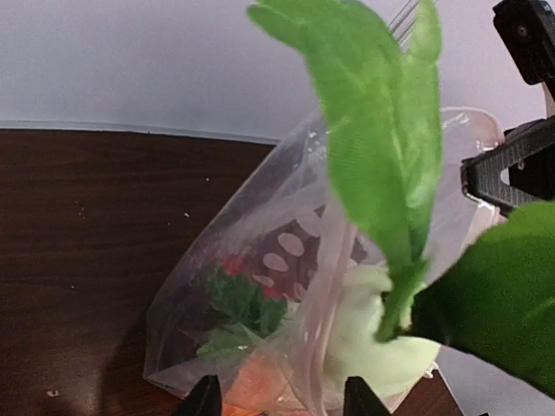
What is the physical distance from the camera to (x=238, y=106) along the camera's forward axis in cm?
58.9

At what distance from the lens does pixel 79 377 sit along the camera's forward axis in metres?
0.23

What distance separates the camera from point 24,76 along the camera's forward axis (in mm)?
330

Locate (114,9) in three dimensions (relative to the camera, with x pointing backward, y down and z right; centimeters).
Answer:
(-33.8, -24.8, -20.2)

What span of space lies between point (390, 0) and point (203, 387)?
2.193 feet

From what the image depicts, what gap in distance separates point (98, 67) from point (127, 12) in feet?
0.28

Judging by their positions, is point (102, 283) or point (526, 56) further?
point (102, 283)

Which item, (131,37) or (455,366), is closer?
(131,37)

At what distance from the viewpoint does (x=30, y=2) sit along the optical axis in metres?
0.27

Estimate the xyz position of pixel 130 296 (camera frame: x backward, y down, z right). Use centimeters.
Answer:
(-31.6, 9.0, -15.1)

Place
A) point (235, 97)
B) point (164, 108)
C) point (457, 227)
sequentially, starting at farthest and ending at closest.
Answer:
1. point (235, 97)
2. point (164, 108)
3. point (457, 227)

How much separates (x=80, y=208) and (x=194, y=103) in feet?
0.89

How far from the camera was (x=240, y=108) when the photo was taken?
1.959 ft

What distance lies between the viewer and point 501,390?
1.522 feet

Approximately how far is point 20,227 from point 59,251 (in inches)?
2.09

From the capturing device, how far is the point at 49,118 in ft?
1.31

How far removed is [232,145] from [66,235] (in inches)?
13.75

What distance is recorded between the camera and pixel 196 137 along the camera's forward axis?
552 millimetres

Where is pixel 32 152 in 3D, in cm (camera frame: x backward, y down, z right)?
(-34.6, -7.2, -30.9)

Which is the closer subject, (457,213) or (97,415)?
(457,213)

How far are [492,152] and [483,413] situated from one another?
0.63 m

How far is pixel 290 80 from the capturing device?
23.56 inches

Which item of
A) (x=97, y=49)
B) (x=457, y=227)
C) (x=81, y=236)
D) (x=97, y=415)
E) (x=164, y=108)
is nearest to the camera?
(x=457, y=227)
